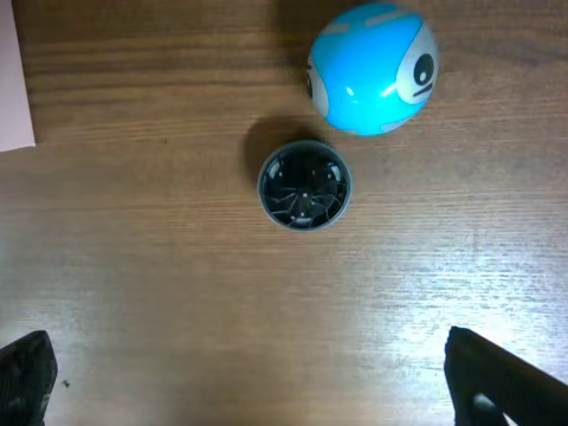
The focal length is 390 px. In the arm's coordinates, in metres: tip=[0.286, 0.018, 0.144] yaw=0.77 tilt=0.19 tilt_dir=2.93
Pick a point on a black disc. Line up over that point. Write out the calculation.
Black disc: at (304, 179)
Going straight down, the gripper lands at: (264, 211)
Gap right in the image: about 0.021 m
Gap up in the image: about 0.020 m
Image right, in the arm's axes = (cos(yaw), sin(yaw)) = (cos(0.77), sin(0.77)) = (0.718, 0.696)
Image up, in the arm's axes = (-sin(yaw), cos(yaw)) = (-0.696, 0.718)
Move = gap right * image right + gap up * image up = 0.021 * (0.718, 0.696) + 0.020 * (-0.696, 0.718) = (0.001, 0.029) m
Goal = tip + move = (0.286, 0.018) + (0.001, 0.029) = (0.287, 0.047) m
Length of the move = sqrt(0.001^2 + 0.029^2) = 0.029 m
Lined up before moving (within 0.02 m)? 0.029 >= 0.02, so no
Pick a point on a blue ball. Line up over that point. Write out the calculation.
Blue ball: at (375, 55)
Going straight down, the gripper lands at: (264, 211)
Gap right in the image: about 0.046 m
Gap up in the image: about 0.081 m
Image right, in the arm's axes = (cos(yaw), sin(yaw)) = (cos(0.77), sin(0.77)) = (0.718, 0.696)
Image up, in the arm's axes = (-sin(yaw), cos(yaw)) = (-0.696, 0.718)
Move = gap right * image right + gap up * image up = 0.046 * (0.718, 0.696) + 0.081 * (-0.696, 0.718) = (-0.023, 0.090) m
Goal = tip + move = (0.286, 0.018) + (-0.023, 0.090) = (0.263, 0.108) m
Length of the move = sqrt((-0.023)^2 + 0.090^2) = 0.093 m
Lined up before moving (within 0.02 m)? 0.093 >= 0.02, so no
